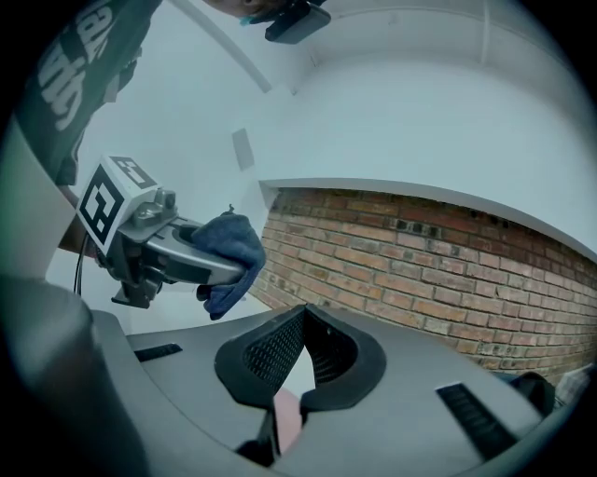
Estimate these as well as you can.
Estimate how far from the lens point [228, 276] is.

125 mm

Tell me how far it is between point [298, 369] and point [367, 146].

837 mm

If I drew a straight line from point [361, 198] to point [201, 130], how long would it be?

891 mm

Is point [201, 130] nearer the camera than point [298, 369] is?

no

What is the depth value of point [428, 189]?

380 mm

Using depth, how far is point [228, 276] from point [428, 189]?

601 mm

